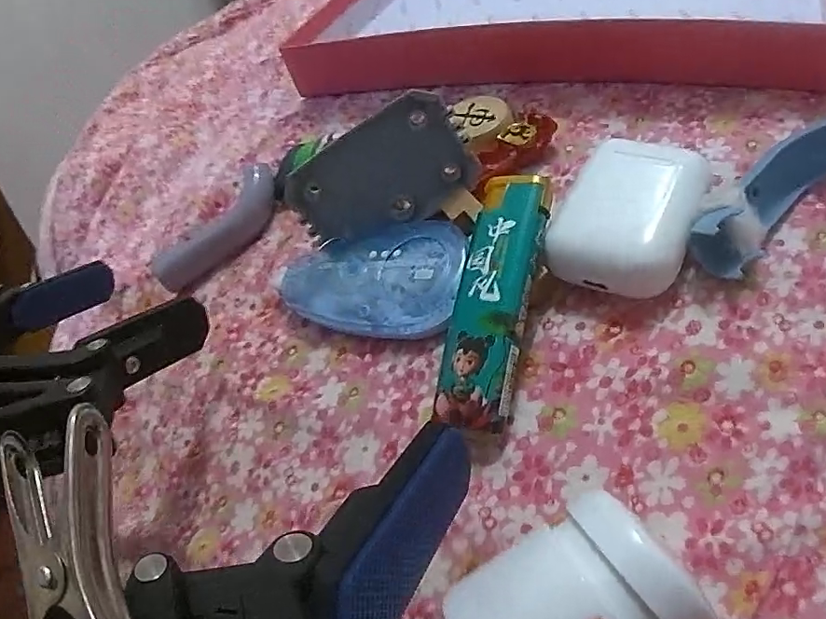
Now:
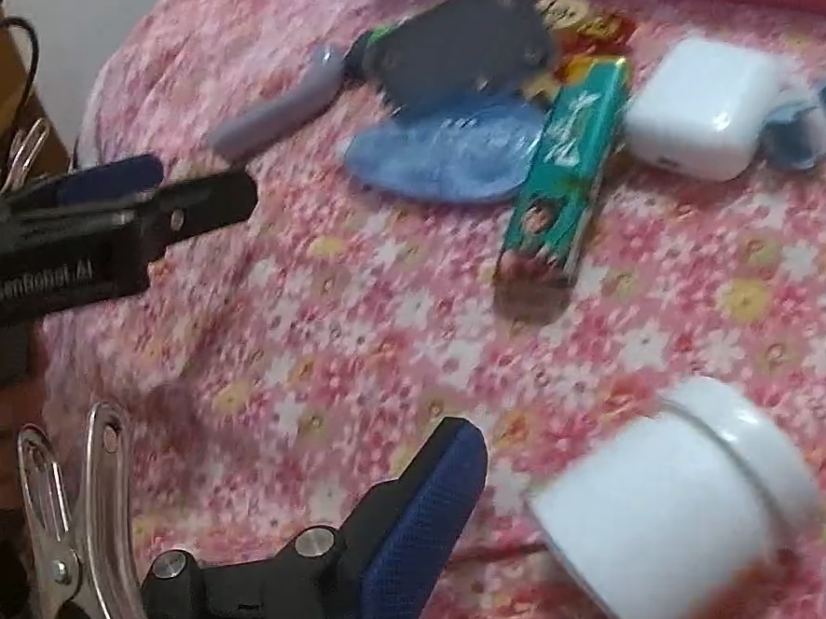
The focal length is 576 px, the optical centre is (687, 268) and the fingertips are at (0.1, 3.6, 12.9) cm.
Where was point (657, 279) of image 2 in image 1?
[592, 410]
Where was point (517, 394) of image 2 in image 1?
[468, 538]
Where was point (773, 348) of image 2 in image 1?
[713, 474]
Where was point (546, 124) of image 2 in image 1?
[468, 254]
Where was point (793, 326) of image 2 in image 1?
[733, 449]
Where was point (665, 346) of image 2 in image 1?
[605, 481]
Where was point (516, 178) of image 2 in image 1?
[445, 311]
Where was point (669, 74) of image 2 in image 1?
[589, 186]
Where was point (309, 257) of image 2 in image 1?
[258, 400]
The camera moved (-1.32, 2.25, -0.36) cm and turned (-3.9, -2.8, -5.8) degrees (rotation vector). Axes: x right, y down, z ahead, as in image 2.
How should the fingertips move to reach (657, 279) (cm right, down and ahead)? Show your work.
In image 1: (592, 410)
Lens distortion: small
With the camera's turn undone = (592, 410) rotated by (3.9, 2.8, 5.8) degrees = (610, 360)
Shift in y = 360 - 279 = 81 px
Pixels from centre = 360 - 268 = 92 px
Depth = (focal length * move down - pixels from centre * move ahead) / shift = (576 * 2.25 - 92 * (-0.36)) / 81 = (1296 - (-33.12)) / 81 = 1329.12 / 81 = 16.4 cm
Right of the camera = (x - centre x) * depth / focal length = (657 - 687) * 16.4 / 576 = -0.9 cm
Down from the camera = (y - centre y) * depth / focal length = (279 - 268) * 16.4 / 576 = 0.3 cm
From the fingertips = (right, down, depth) - fingertips = (-0.9, 0.3, 16.4) - (0.1, 3.6, 12.9) = (-1.0, -3.3, 3.5) cm
Would closing now pinch that exact spot? no
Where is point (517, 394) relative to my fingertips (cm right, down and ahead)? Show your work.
In image 1: (468, 538)
Lens distortion: too large to triangulate
Estimated depth ≈ 13.7 cm
Right of the camera ≈ -4.2 cm
Down from the camera ≈ 3.2 cm
From the fingertips = (right, down, depth) - fingertips = (-4.2, 3.2, 13.7) - (0.1, 3.6, 12.9) = (-4.3, -0.4, 0.8) cm
Would closing now pinch that exact spot? maybe
